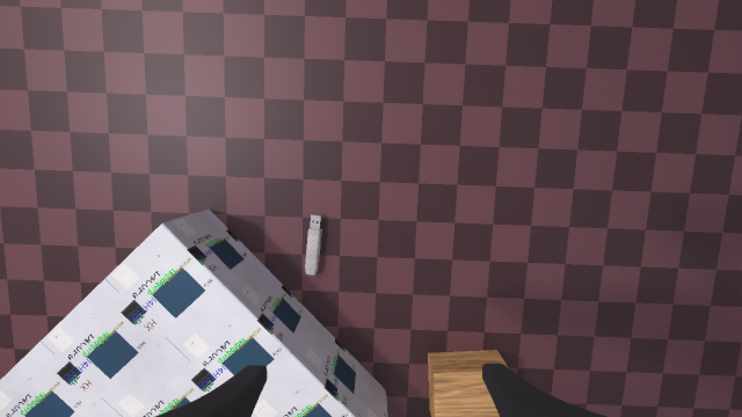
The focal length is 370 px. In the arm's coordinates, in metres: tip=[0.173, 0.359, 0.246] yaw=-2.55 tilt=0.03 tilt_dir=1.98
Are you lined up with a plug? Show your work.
Plug: pixel (313, 244)
Going straight down, the gripper lands at: (374, 245)
Offset right in the image ~ -0.050 m
Offset up in the image ~ 0.003 m
Image right, in the arm's axes = (cos(yaw), sin(yaw)) = (cos(-2.55), sin(-2.55)) = (-0.830, -0.558)
Image up, in the arm's axes = (-sin(yaw), cos(yaw)) = (0.558, -0.830)
Move = offset right * image right + offset up * image up = -0.050 * (-0.830, -0.558) + 0.003 * (0.558, -0.830) = (0.043, 0.025) m
Target = tip + move = (0.173, 0.359) + (0.043, 0.025) = (0.216, 0.384) m
Distance to move = sqrt(0.043**2 + 0.025**2) = 0.050 m
Lined up (within 0.02 m)? 0.050 >= 0.02, so no
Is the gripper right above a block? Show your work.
Block: pixel (460, 383)
Going straight down, the gripper lands at: (374, 245)
Offset right in the image ~ 0.068 m
Offset up in the image ~ -0.106 m
Image right, in the arm's axes = (cos(yaw), sin(yaw)) = (cos(-2.55), sin(-2.55)) = (-0.830, -0.558)
Image up, in the arm's axes = (-sin(yaw), cos(yaw)) = (0.558, -0.830)
Move = offset right * image right + offset up * image up = 0.068 * (-0.830, -0.558) + (-0.106) * (0.558, -0.830) = (-0.116, 0.050) m
Target = tip + move = (0.173, 0.359) + (-0.116, 0.050) = (0.057, 0.409) m
Distance to move = sqrt((-0.116)**2 + 0.050**2) = 0.126 m
Lined up (within 0.02 m)? 0.126 >= 0.02, so no
